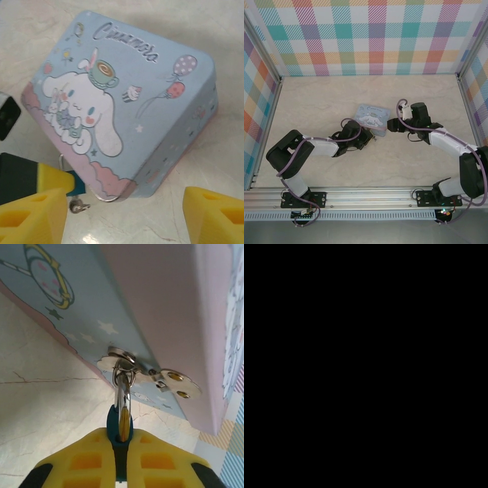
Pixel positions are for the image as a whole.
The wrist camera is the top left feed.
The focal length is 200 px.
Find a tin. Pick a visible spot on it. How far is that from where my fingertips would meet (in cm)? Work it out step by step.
Where the fingertips would meet: at (124, 197), depth ≈ 9.3 cm
Tin: at (128, 91), depth ≈ 15.8 cm
Forward = object depth - fingertip depth = 15.8 - 9.3 = 6.5 cm
Right of the fingertips ≈ 0.5 cm
Down from the fingertips ≈ -5.9 cm
Straight-line distance = sqrt(forward^2 + right^2 + down^2) = sqrt(6.5^2 + 0.5^2 + (-5.9)^2) = 8.8 cm
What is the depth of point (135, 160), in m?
0.138
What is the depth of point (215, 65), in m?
0.209
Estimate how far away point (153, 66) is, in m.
0.154
